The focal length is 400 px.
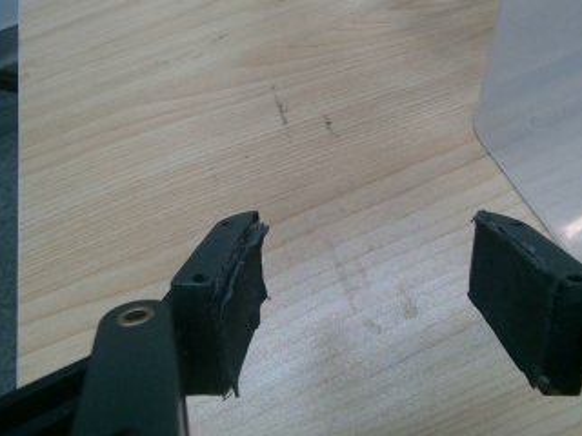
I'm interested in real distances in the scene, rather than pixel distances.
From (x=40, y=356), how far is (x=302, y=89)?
178mm

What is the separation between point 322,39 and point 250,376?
0.184 m

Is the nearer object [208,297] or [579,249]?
[208,297]

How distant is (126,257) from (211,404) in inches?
3.19

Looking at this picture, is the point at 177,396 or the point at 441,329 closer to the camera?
the point at 177,396

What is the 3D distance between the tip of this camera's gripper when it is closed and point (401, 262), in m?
0.059

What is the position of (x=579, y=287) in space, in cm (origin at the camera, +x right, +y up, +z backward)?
(5.1, -1.2, -6.5)

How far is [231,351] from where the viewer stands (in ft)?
0.261

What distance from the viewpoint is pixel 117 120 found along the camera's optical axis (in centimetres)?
23.4

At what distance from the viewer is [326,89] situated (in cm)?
21.1

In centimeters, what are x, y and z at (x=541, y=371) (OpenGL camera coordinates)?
(4.8, -3.0, -7.2)

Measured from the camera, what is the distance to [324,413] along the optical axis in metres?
0.145

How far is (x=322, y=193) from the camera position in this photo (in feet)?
0.606

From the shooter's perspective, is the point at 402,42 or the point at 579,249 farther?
the point at 402,42

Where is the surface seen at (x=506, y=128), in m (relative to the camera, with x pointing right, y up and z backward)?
(0.089, 0.037, -0.155)

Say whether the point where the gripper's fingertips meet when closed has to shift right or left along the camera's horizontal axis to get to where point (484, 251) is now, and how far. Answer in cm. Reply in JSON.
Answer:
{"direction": "right", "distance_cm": 2.6}

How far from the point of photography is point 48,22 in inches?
11.38

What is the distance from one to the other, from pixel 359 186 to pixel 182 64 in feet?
0.454

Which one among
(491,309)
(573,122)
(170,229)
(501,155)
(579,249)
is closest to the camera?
(491,309)

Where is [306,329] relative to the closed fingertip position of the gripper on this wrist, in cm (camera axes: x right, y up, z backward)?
(-1.4, -3.9, -4.9)

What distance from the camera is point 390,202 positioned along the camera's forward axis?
17.5cm

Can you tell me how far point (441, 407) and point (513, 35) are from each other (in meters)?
0.134

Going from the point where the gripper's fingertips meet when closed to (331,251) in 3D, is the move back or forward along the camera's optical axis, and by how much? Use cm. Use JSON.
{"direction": "forward", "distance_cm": 6.0}

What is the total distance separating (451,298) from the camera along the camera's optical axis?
151mm

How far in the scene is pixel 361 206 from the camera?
17.7 centimetres

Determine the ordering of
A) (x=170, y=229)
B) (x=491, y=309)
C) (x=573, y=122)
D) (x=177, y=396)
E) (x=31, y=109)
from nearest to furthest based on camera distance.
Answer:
(x=177, y=396), (x=491, y=309), (x=573, y=122), (x=170, y=229), (x=31, y=109)

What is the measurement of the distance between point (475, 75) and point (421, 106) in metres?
0.034
